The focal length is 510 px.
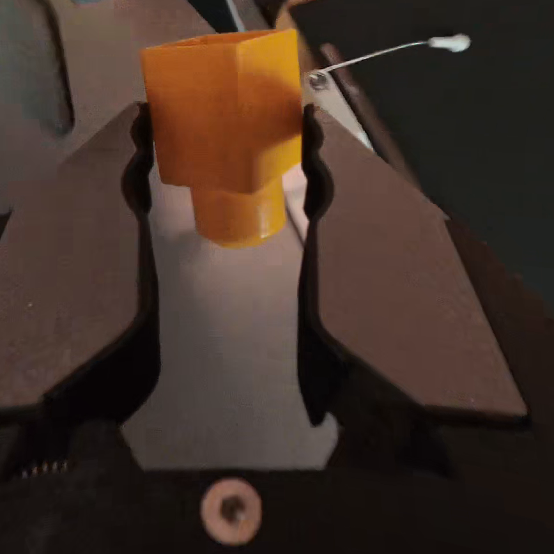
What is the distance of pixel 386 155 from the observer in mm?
302

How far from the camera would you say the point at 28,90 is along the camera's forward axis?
0.105 m

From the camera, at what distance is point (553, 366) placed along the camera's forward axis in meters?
0.076

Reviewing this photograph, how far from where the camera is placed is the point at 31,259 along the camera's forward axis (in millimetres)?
82

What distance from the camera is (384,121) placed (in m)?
0.306

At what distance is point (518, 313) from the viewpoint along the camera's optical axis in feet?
0.269

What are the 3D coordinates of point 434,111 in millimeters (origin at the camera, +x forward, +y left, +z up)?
(303, -94, 104)

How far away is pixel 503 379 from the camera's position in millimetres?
74

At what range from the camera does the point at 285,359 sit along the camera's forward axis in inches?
12.68

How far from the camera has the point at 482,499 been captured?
0.208 feet
